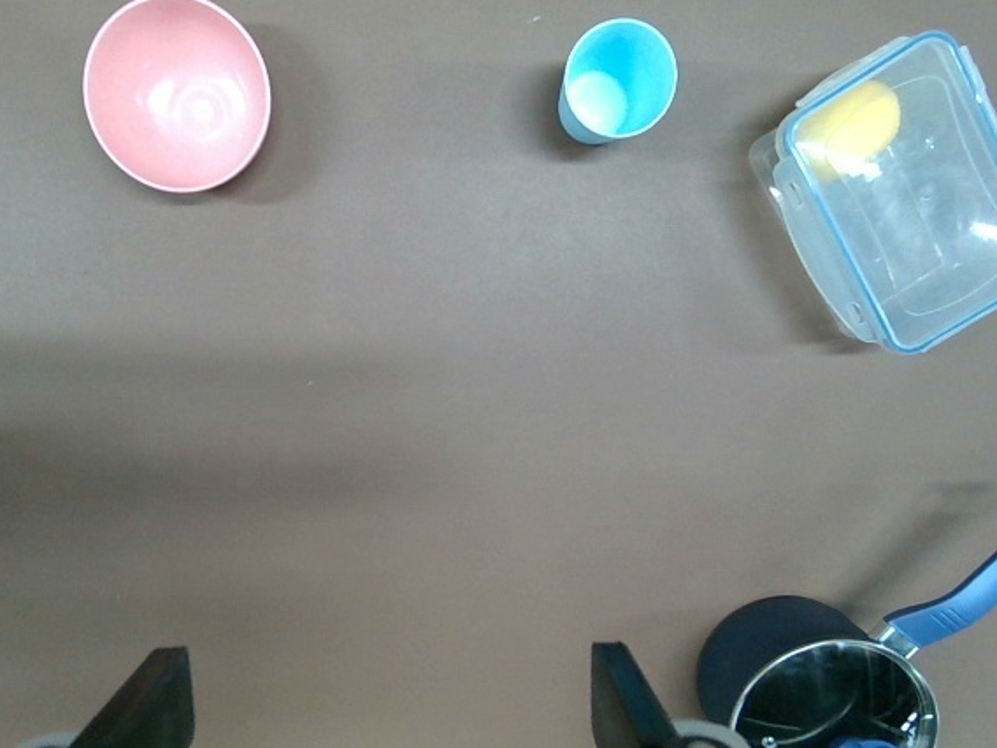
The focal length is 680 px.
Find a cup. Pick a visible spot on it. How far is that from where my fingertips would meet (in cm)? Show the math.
Where the fingertips would meet: at (394, 652), depth ≈ 16.4 cm
Cup: at (620, 72), depth ≈ 51.5 cm
Ahead = object depth - fingertip depth = 51.5 - 16.4 = 35.1 cm
Right of the fingertips ≈ 14.9 cm
Down from the fingertips ≈ -31.3 cm
Straight-line distance = sqrt(ahead^2 + right^2 + down^2) = sqrt(35.1^2 + 14.9^2 + (-31.3)^2) = 49.3 cm
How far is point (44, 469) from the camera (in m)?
0.589
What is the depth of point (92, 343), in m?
0.568
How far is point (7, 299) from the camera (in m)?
0.560
